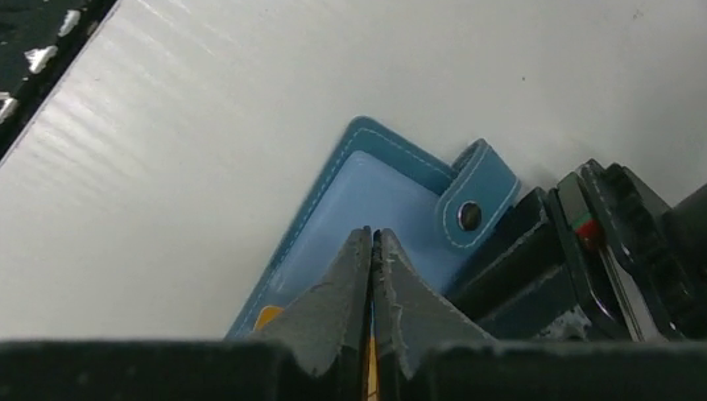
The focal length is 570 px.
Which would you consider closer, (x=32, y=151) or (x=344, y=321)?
(x=344, y=321)

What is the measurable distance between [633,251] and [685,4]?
0.410ft

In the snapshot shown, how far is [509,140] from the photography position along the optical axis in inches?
8.07

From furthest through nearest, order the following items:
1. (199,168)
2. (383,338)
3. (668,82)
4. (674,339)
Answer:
1. (668,82)
2. (199,168)
3. (674,339)
4. (383,338)

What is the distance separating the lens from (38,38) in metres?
0.157

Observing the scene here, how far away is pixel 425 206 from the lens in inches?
7.67

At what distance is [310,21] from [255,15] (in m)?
0.017

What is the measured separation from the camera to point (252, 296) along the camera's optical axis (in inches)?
7.50

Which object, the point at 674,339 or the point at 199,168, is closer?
the point at 674,339

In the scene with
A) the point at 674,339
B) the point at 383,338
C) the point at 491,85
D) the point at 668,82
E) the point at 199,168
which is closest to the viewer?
the point at 383,338

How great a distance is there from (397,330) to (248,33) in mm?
120

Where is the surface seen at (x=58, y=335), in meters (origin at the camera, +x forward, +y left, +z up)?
(0.178, 0.090, -0.041)

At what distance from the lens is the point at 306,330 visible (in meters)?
0.083

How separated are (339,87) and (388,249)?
76 millimetres

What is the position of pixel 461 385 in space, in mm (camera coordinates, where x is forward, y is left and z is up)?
(33, -6, -11)

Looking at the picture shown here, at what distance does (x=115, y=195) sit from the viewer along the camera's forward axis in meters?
0.173

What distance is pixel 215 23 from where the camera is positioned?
169mm

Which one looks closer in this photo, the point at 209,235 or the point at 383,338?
the point at 383,338

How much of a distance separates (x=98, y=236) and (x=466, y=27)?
0.136 m

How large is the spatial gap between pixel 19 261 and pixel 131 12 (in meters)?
0.079

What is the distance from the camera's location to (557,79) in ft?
0.672

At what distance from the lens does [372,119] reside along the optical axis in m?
0.188

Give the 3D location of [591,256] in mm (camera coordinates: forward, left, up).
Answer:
(155, -66, -15)
